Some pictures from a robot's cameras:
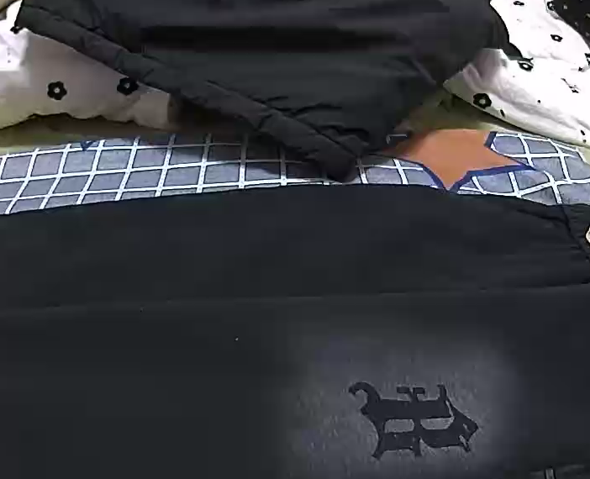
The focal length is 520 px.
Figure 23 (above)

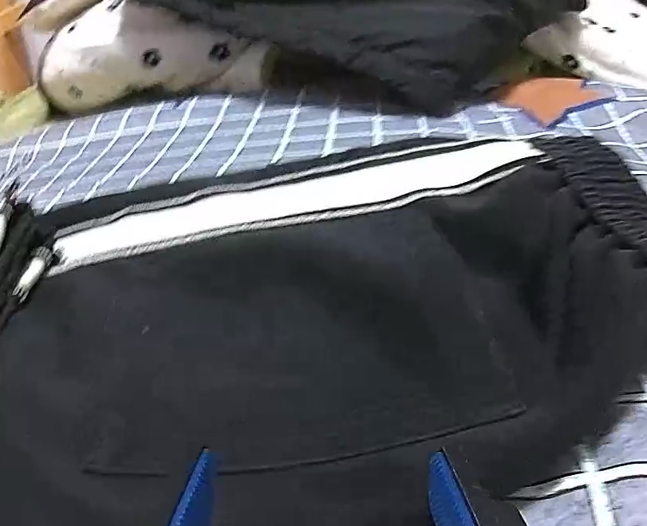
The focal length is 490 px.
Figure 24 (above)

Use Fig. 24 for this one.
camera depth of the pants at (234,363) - 8 inches.
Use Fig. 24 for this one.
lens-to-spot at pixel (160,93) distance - 26 inches.
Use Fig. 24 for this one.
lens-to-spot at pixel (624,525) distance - 5 inches.
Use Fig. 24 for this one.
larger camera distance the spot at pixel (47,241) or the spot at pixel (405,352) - The spot at pixel (47,241).
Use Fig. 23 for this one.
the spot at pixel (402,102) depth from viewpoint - 21 inches.
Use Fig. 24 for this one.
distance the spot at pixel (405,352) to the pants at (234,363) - 3 inches.
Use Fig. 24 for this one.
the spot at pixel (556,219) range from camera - 9 inches.
